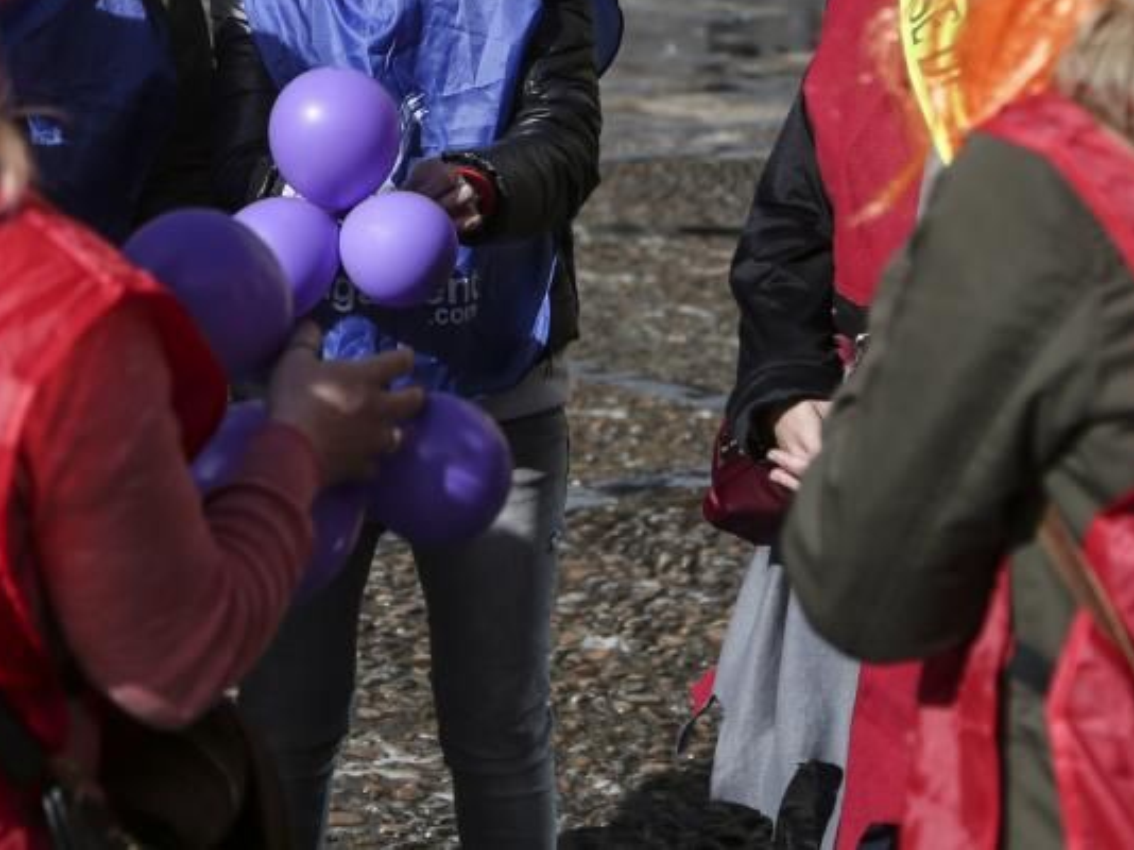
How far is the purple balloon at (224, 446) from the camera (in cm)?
230.3
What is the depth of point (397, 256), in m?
3.062
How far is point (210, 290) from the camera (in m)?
2.457
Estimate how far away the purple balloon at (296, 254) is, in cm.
283.6
